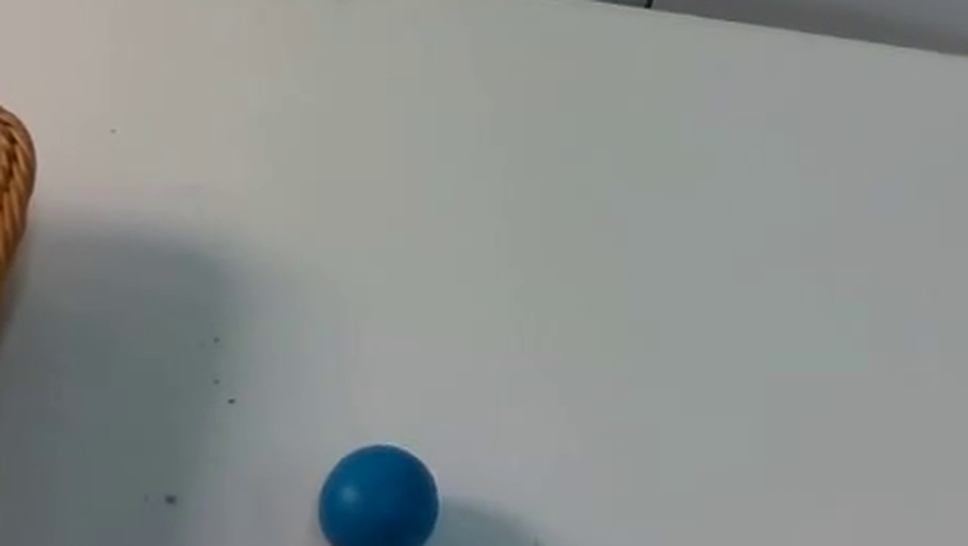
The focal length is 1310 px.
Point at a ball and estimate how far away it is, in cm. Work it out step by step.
Pixel: (380, 508)
Edges: (327, 479), (433, 532)
Size in pixels = √((433 − 327)² + (532 − 479)²) = 119 px
Actual size ≈ 4.2 cm
Depth = focal length × actual size ÷ size in pixels = 1310 × 4.2 ÷ 119 = 46.2 cm
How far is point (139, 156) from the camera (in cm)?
59.0
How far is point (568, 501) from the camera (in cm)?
51.0
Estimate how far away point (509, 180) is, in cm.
61.0
